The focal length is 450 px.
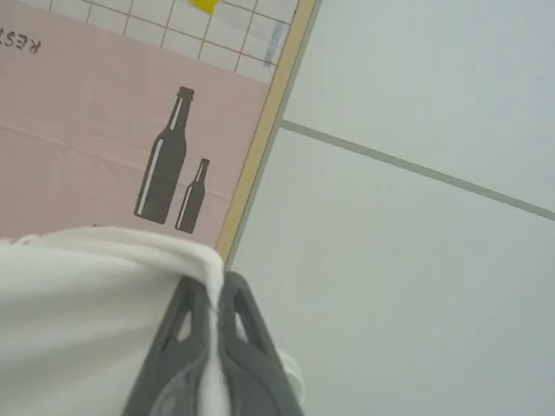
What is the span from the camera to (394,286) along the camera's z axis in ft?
2.712

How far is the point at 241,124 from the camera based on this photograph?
64.5 centimetres

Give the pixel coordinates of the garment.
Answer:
[6,354]

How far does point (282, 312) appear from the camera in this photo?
2.620ft

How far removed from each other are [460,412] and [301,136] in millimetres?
607

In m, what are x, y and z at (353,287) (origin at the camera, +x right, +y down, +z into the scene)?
(0.131, 0.141, 0.816)

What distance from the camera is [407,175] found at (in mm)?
777

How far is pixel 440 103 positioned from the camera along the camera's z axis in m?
0.749

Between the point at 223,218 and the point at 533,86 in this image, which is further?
the point at 533,86

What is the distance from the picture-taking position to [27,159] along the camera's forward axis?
1.948 ft

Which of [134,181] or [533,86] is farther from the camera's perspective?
[533,86]

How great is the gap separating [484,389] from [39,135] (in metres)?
0.893

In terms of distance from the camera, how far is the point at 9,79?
57.5 centimetres

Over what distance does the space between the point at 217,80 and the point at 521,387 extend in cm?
79.3

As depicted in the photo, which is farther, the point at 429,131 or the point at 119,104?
the point at 429,131

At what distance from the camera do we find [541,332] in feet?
2.914

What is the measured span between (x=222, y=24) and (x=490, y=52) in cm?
40.8

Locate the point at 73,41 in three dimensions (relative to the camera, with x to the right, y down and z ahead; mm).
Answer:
(-272, -225, 585)

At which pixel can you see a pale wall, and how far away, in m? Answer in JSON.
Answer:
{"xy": [528, 189], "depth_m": 0.816}
